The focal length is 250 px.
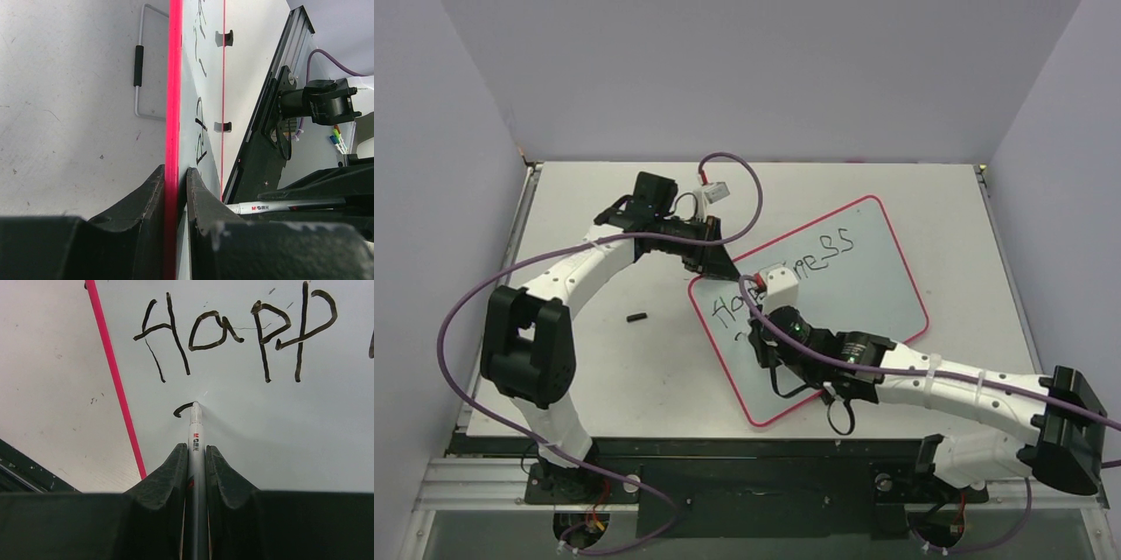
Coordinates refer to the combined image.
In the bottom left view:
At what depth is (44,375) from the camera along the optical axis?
0.36 metres

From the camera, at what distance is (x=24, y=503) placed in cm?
3.3

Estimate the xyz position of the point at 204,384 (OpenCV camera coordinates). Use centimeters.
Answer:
(1.2, -2.4, 17.4)

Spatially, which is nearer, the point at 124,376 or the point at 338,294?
the point at 338,294

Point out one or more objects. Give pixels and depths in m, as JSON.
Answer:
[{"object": "white marker pen", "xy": [195, 429], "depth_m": 0.152}, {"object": "black lettering", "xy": [265, 338], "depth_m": 0.153}]

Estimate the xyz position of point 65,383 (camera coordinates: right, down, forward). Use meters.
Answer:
(-0.163, -0.049, 0.351)

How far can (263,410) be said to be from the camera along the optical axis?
0.18 m

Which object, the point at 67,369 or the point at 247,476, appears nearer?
the point at 247,476

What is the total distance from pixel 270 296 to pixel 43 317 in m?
0.35

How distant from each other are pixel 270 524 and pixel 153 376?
0.15 meters

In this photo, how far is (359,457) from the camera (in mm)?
189

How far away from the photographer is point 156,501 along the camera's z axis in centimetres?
7.0

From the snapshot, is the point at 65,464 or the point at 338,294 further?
the point at 65,464

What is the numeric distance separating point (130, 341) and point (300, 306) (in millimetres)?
105

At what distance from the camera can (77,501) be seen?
0.108 ft

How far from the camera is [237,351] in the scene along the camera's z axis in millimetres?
159

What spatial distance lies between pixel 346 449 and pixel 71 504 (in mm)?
207

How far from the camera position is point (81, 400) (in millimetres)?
344
